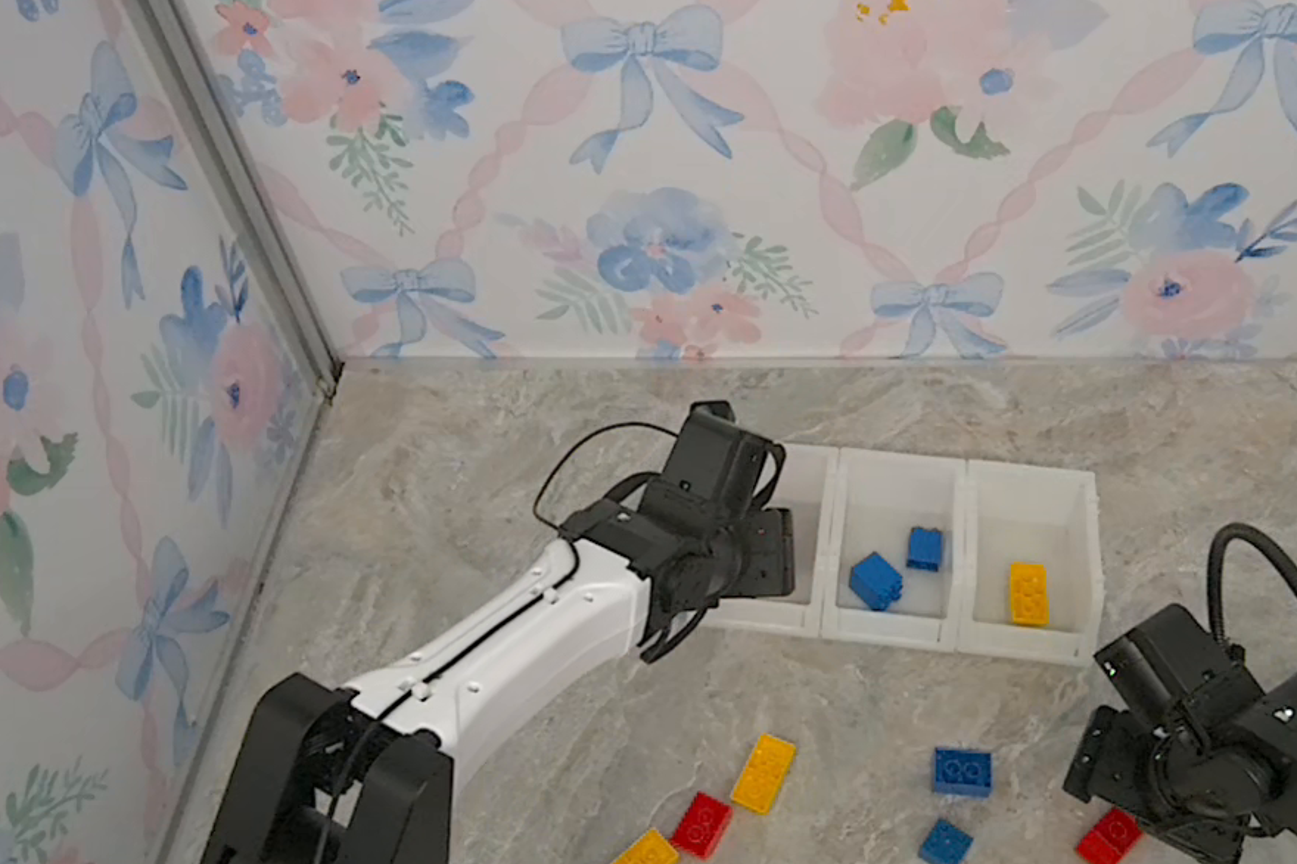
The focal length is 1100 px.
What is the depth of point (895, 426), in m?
1.178
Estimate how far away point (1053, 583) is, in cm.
104.7
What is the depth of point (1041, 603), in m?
1.019
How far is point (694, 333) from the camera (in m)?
1.236
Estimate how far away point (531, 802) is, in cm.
91.7
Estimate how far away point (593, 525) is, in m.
0.648
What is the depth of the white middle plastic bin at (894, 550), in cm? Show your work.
True size ≈ 18.7 cm
Edge pixels: (887, 647), (902, 453)
Size in the image = sqrt((902 - 887)^2 + (647 - 453)^2) = 195 px
Depth = focal length * true size / size in the image = 1100 * 18.7 / 195 = 105.5 cm
